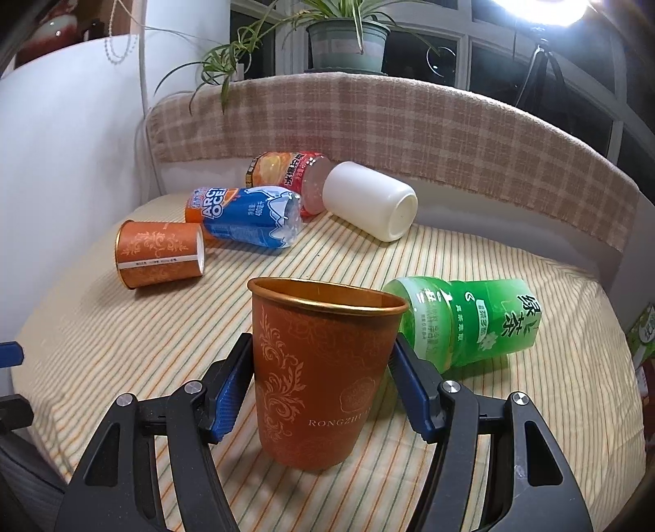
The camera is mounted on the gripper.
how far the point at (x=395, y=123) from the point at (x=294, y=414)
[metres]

Looks like 0.313m.

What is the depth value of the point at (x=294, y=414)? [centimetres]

Its depth is about 8.4cm.

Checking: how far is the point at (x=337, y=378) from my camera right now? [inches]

3.2in.

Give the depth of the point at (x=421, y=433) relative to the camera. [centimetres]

It's about 6.5cm away.

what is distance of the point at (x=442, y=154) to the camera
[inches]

The depth is 10.4in.

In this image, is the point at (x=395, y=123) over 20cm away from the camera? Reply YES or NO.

YES

